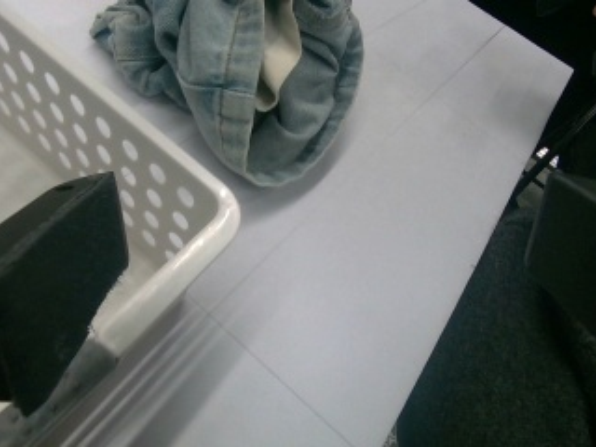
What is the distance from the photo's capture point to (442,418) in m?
0.226

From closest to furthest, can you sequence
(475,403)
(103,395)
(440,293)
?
(103,395)
(475,403)
(440,293)

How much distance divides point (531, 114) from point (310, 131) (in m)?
0.305

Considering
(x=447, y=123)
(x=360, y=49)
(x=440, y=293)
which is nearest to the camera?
(x=440, y=293)

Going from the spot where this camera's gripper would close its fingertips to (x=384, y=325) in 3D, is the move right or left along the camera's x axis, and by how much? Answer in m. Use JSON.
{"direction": "right", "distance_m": 0.044}

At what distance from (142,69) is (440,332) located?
0.245m

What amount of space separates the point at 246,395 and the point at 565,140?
3.371ft

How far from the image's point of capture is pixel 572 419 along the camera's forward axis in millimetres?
220

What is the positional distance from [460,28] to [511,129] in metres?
0.165

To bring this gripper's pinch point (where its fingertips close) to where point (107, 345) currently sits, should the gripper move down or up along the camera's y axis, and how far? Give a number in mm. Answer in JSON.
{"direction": "down", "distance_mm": 36}

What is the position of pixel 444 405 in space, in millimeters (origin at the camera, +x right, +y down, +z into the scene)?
(84, 104, 230)

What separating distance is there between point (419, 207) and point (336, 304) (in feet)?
0.364

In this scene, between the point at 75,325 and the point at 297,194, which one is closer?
the point at 75,325

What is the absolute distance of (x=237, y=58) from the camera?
0.208 meters

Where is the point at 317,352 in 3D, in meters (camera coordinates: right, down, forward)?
(0.010, 0.068, 0.212)

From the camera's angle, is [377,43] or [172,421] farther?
[377,43]

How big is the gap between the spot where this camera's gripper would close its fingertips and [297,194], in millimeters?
159

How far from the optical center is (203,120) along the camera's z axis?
0.725 feet

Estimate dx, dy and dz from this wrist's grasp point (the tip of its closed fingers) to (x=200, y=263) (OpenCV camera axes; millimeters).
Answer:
(-37, 17, 21)

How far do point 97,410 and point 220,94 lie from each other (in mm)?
157

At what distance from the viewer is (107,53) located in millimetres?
284

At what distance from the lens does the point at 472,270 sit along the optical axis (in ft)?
0.913

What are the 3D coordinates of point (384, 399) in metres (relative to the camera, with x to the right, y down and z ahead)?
(0.045, 0.092, 0.209)

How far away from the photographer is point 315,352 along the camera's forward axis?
21.1 centimetres

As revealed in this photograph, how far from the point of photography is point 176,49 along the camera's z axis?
233mm

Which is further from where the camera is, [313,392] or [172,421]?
[313,392]

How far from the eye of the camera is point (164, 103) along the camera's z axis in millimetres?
274
